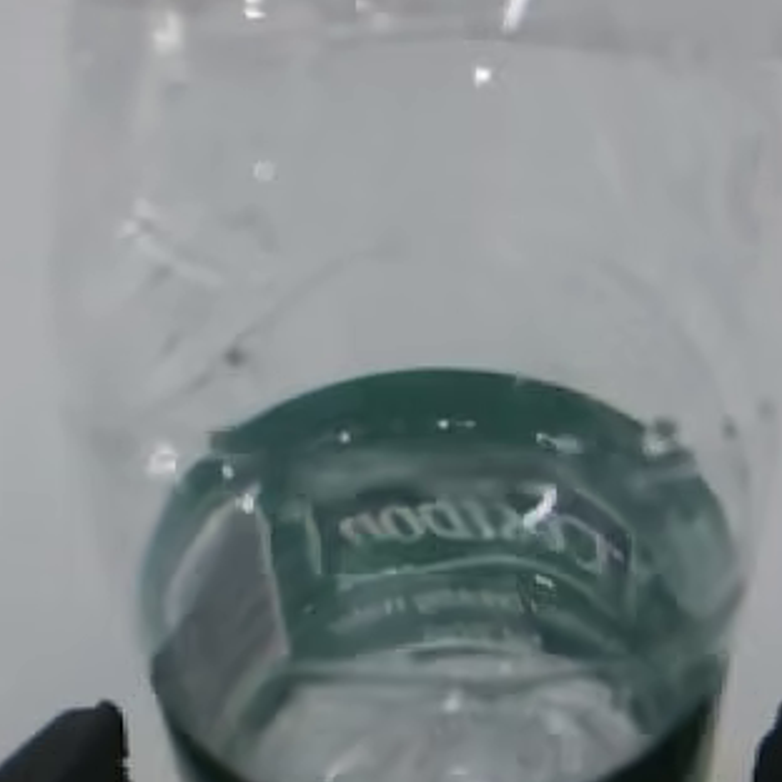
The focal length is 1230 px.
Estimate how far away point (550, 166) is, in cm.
33.0
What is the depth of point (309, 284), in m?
0.292
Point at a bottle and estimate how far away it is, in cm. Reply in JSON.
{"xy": [422, 314], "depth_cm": 28.4}
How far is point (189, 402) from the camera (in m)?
0.257
